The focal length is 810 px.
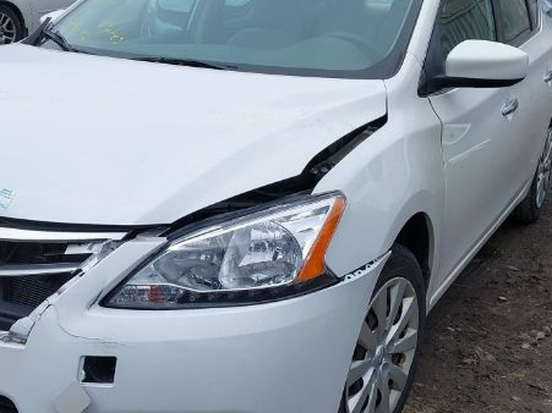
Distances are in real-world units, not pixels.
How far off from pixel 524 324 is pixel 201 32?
2.01 meters

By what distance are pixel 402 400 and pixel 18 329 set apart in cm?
142

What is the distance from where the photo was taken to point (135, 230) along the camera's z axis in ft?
6.56

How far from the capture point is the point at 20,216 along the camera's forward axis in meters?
1.98

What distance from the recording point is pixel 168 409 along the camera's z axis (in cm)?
197

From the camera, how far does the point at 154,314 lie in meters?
1.95

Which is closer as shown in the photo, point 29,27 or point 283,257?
point 283,257

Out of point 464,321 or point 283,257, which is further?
point 464,321

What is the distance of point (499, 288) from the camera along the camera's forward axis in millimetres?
4254

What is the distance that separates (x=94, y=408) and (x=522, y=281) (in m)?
2.97

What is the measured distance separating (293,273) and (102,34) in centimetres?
174

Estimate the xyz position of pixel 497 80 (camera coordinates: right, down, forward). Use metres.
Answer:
(0.78, -0.45, 2.94)

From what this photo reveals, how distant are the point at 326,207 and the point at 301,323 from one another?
1.06 feet

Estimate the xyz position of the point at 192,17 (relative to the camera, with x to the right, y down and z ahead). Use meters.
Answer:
(-0.35, -0.79, 3.36)

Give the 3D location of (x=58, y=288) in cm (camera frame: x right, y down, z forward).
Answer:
(-55, 21, 199)

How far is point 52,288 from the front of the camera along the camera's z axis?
201 cm

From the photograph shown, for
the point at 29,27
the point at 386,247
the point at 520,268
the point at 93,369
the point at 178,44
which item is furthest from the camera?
the point at 29,27

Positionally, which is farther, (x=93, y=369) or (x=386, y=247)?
(x=386, y=247)

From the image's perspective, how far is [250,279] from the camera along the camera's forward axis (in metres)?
2.05

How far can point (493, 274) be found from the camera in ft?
14.6

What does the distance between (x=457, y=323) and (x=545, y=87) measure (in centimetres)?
148

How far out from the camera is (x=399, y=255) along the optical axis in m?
2.57

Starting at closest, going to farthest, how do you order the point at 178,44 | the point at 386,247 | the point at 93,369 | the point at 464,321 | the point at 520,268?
the point at 93,369 → the point at 386,247 → the point at 178,44 → the point at 464,321 → the point at 520,268
